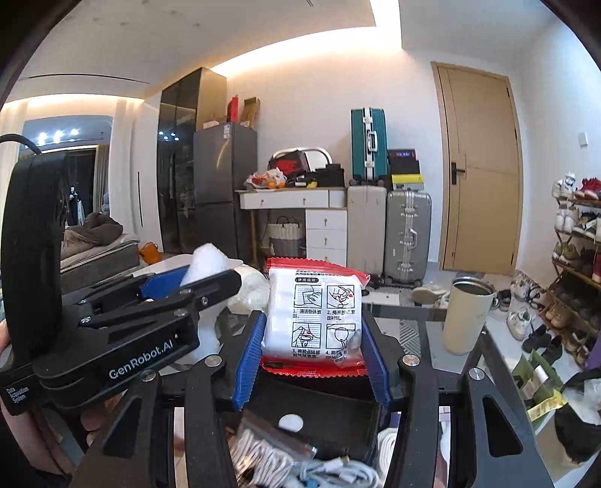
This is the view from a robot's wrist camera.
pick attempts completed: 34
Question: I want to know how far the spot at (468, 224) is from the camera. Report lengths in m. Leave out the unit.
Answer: 1.8

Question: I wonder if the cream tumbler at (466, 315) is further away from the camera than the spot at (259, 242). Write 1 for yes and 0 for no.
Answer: 0

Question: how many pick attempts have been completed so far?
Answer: 34 pick attempts have been completed.

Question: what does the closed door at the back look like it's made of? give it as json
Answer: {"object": "door", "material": "wood"}

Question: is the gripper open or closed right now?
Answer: it's partly open, with its jaws held apart around something.

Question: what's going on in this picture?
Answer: a black gripper with blue pads holds a red and white packet over a cluttered table, in a room with suitcases, a fridge, a door and a rack of shoes.

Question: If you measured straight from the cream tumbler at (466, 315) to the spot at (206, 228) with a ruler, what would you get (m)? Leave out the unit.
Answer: 2.3

